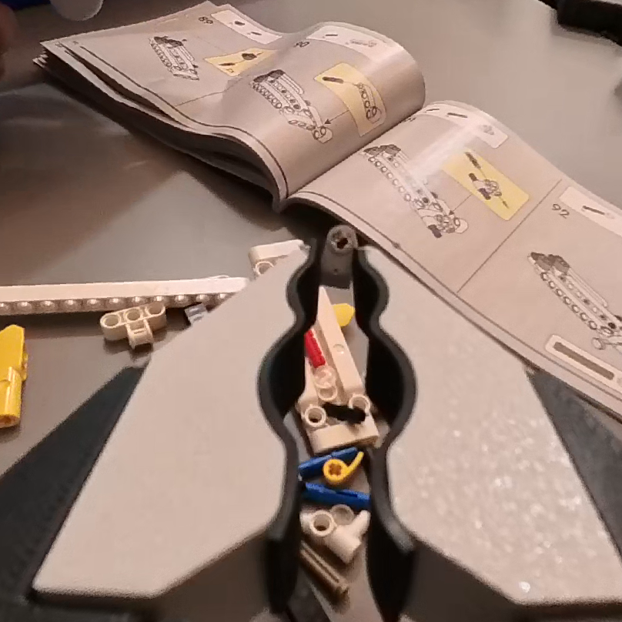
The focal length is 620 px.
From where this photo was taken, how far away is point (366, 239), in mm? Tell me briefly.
The z-distance from the camera to point (366, 239) is 265 mm.
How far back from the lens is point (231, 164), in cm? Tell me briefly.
The distance from the camera to point (231, 164) is 29.8 cm.
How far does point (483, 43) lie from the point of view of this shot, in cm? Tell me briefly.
The distance from the camera to point (483, 43) is 43.6 cm.
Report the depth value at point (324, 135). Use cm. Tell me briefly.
Looking through the camera, point (324, 135) is about 29.9 cm away.
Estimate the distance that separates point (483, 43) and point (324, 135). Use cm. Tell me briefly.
The distance separating point (483, 43) and point (324, 135) is roughly 21.1 cm.
